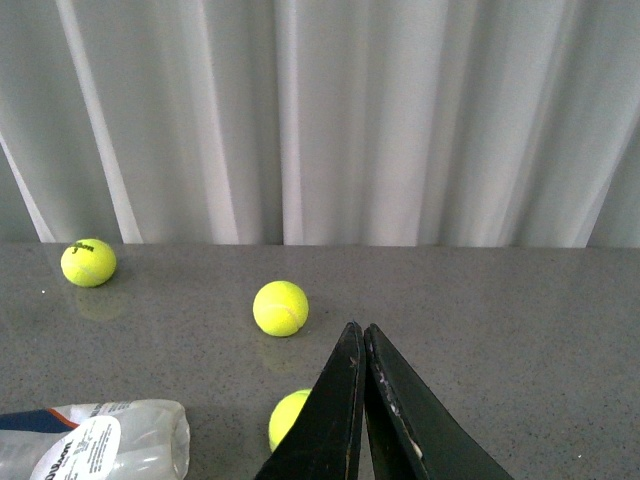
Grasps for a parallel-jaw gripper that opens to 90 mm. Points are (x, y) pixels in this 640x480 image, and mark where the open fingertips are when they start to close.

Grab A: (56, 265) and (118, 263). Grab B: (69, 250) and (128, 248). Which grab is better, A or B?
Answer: A

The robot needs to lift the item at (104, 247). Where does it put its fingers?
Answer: [[60, 275], [117, 251]]

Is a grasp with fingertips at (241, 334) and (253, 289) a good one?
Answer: No

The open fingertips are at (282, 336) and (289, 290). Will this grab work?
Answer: Yes

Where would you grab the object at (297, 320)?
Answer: [[254, 323], [309, 301]]

